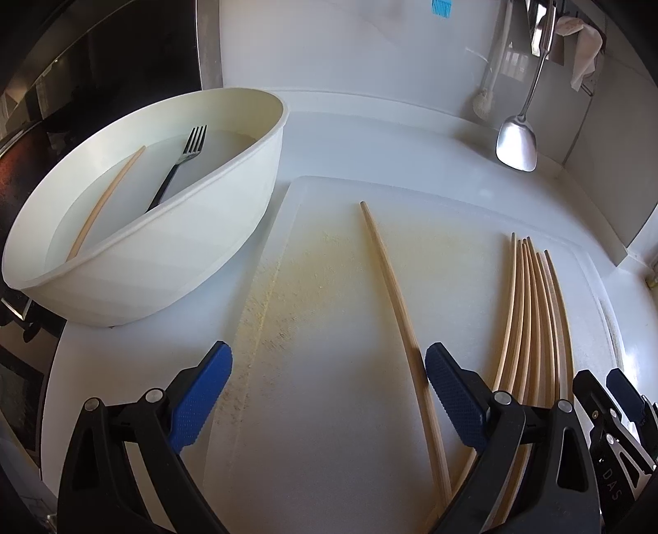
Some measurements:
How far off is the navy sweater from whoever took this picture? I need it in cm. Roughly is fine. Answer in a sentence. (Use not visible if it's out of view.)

not visible

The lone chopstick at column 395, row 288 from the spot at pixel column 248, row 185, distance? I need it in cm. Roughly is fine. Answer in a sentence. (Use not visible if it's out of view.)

The distance is about 10 cm.

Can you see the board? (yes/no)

yes

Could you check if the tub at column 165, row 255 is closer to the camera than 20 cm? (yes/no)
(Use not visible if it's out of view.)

yes

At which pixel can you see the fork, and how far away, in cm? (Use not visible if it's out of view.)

column 193, row 151, 21 cm

